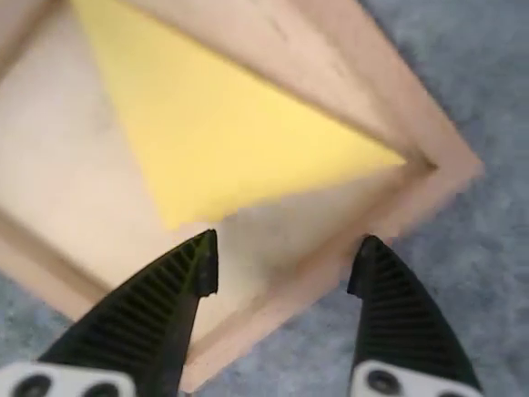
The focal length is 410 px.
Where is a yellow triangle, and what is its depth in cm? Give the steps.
Location: (211, 134)
Edges: (158, 208), (236, 65)
Size in the image = sqrt((236 - 158)**2 + (208 - 65)**2) = 163 px
Actual size ~ 4.7 cm
Depth = focal length * actual size / size in the image = 410 * 4.7 / 163 = 11.8 cm
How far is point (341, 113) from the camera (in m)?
0.11
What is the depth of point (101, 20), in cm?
9.5
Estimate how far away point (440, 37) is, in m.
0.11
